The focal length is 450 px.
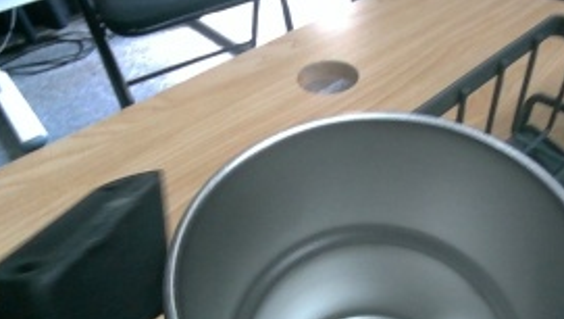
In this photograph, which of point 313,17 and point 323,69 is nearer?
point 323,69

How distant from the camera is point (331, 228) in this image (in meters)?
0.105

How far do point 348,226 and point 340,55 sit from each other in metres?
0.307

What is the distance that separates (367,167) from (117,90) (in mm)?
1058

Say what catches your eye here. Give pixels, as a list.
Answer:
- cup (379, 274)

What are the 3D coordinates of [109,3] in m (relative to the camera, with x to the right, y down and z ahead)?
(-0.345, -0.314, 0.968)

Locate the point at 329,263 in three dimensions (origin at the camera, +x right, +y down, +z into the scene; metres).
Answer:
(0.012, 0.025, 0.106)

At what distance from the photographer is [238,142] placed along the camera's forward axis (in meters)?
0.319

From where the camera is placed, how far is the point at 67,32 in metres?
1.931

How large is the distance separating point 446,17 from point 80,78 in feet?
4.924

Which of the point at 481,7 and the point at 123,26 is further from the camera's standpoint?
the point at 123,26

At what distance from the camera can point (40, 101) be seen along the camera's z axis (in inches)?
61.67

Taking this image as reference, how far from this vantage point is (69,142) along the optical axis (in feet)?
1.123

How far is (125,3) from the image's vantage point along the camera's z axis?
0.959 metres

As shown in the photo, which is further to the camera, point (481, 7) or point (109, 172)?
point (481, 7)

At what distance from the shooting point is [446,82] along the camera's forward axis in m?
0.342

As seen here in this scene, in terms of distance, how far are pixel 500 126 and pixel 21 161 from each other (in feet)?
1.083

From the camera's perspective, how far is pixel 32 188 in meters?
0.310
